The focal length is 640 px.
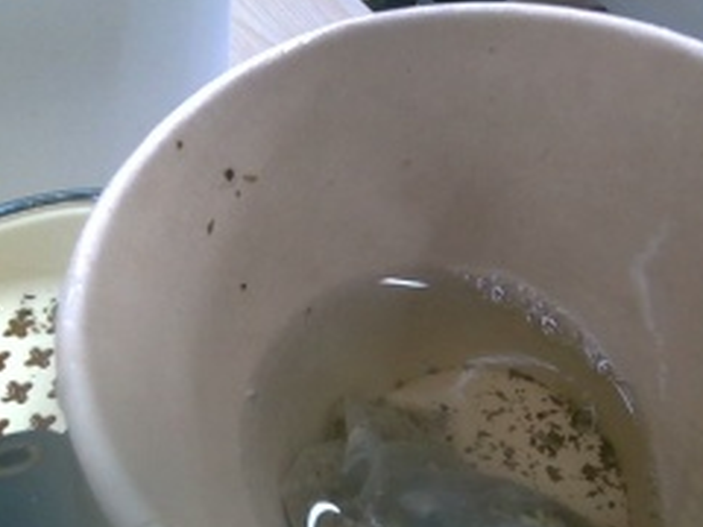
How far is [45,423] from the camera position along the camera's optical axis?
167 mm

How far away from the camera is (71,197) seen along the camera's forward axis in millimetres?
185

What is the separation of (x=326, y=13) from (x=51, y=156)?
35.2 centimetres

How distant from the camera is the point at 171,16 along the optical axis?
0.224 metres

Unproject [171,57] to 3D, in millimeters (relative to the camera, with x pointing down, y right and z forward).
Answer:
(-74, -64, 233)

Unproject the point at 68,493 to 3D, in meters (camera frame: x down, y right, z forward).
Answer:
(0.023, -0.028, 0.064)

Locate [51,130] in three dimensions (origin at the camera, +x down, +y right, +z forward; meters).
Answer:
(-0.045, -0.100, 0.219)

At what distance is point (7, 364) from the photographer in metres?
0.177

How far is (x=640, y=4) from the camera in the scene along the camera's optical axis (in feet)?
4.959

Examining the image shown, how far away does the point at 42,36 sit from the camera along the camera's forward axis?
196mm

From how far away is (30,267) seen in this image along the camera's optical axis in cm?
18.8

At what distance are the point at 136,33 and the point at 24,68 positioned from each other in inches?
1.45

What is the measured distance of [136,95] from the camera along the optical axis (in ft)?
0.759

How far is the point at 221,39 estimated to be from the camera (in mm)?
254

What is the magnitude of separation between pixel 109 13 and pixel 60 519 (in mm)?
184
